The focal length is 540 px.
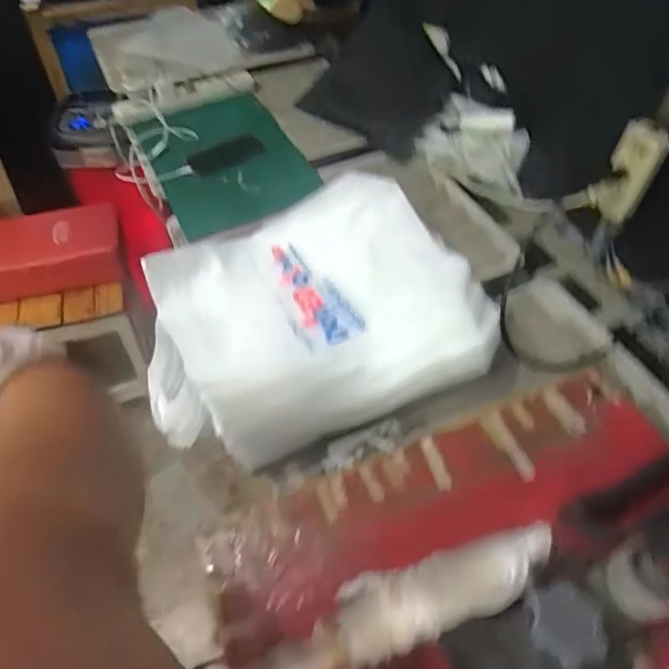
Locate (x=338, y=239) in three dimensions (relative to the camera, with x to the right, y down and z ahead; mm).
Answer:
(5, -146, 817)

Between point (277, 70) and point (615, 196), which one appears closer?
point (615, 196)

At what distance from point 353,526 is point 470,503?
4.40 inches

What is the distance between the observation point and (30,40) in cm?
144.9

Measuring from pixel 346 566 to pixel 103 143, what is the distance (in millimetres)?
1211

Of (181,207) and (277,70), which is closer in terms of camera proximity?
(181,207)

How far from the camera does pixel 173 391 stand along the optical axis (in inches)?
30.26

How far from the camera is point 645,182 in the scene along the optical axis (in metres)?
0.810

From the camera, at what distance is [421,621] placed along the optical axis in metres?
0.406

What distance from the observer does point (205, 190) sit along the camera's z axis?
1133mm

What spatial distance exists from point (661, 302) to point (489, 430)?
1.525 ft

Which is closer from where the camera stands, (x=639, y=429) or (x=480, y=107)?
(x=639, y=429)

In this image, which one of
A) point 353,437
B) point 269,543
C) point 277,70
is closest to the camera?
point 269,543

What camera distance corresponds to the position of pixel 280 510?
0.517 metres

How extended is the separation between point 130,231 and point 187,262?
878 mm

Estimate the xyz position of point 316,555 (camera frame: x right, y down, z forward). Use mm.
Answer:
(-16, 197, 488)

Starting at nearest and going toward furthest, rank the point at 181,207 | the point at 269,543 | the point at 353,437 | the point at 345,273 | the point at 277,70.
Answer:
the point at 269,543, the point at 353,437, the point at 345,273, the point at 181,207, the point at 277,70

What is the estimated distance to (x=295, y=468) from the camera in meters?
0.726

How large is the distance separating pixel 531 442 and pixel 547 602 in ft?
0.696

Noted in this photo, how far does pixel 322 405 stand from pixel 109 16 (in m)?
1.318

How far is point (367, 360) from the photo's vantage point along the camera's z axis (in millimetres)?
706

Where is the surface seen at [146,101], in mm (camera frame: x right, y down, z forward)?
(-405, -503, 1136)

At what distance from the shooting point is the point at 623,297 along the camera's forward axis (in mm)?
874
